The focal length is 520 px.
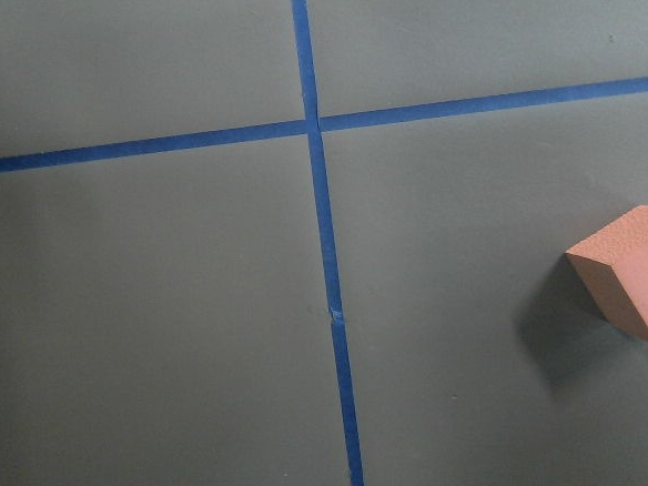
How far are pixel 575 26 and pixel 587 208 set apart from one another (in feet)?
0.402

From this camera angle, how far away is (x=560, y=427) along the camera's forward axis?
37.6cm

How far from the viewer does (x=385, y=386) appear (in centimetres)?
37.3

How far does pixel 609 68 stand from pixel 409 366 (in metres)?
0.246

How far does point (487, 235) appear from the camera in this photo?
36.2 centimetres

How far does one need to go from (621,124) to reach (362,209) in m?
0.185

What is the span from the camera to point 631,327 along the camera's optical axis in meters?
0.330

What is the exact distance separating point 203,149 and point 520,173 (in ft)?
0.720

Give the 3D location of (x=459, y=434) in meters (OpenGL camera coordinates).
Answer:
(0.099, -0.139, -0.377)

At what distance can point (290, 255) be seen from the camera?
36.3 cm

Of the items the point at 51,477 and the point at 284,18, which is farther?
the point at 51,477

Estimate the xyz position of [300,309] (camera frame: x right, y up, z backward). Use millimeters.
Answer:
(-17, -47, -367)

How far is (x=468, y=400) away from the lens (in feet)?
1.228

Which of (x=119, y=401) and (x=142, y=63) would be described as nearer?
(x=142, y=63)

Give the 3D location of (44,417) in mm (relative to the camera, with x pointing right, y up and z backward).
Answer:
(-205, -128, -376)

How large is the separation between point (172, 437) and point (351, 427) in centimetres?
13.1

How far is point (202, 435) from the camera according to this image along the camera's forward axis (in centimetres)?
37.7

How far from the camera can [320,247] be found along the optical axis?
36.3 centimetres

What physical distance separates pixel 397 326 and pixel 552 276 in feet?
0.372

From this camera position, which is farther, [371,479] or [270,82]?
[371,479]

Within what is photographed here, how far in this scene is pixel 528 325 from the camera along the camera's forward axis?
369 mm
